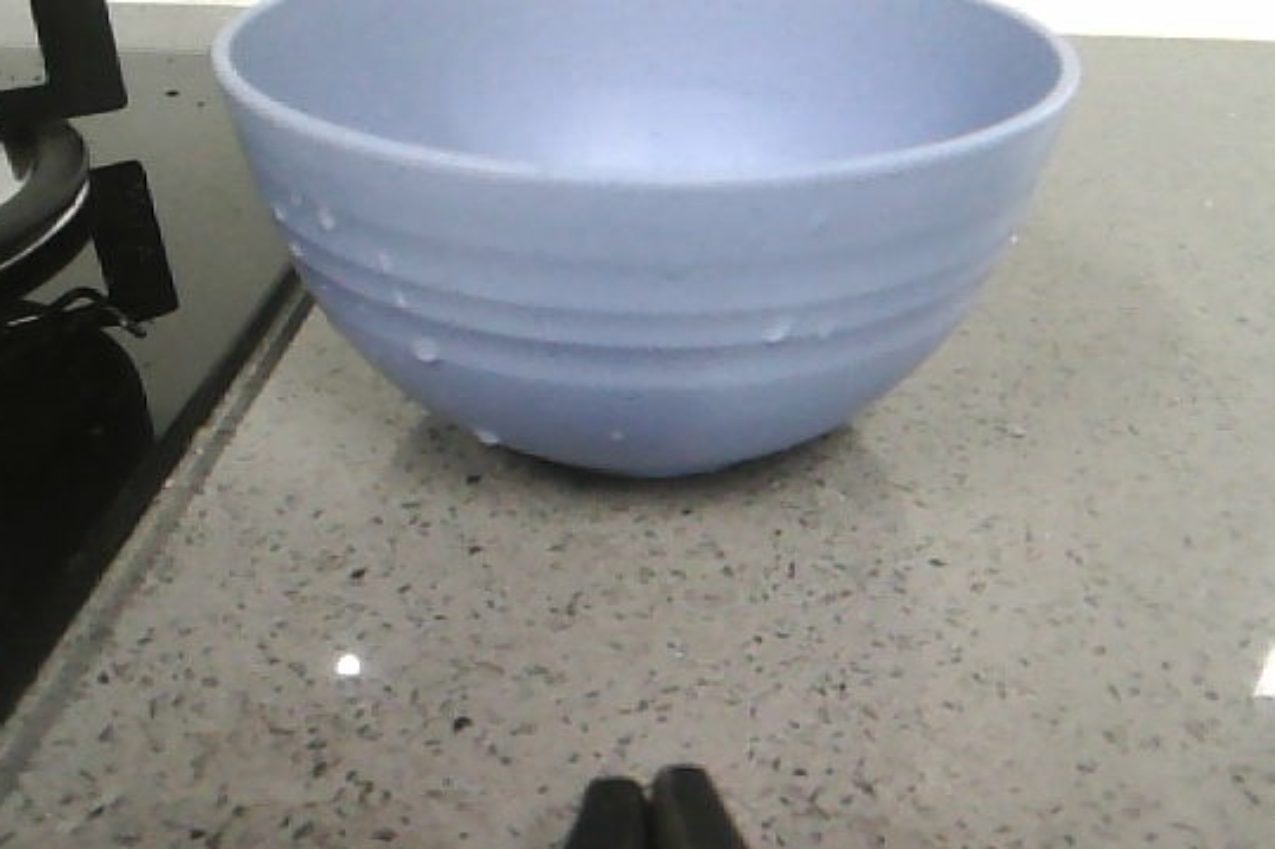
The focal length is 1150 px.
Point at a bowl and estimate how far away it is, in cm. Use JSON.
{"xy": [639, 237], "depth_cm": 15.8}
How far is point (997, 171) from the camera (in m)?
0.172
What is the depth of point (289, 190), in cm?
17.8
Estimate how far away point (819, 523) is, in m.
0.219
